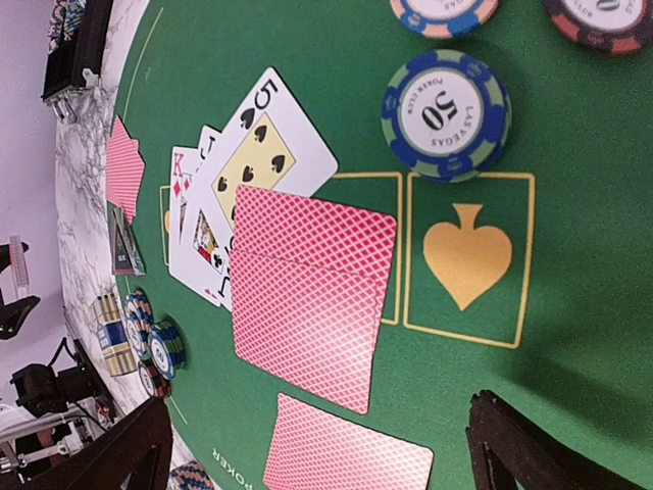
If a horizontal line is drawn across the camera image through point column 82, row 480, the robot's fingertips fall above it.
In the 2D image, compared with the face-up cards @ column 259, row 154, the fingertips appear lower.
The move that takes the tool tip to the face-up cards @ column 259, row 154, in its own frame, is 2.8 cm left, 5.5 cm up and 10.1 cm forward.
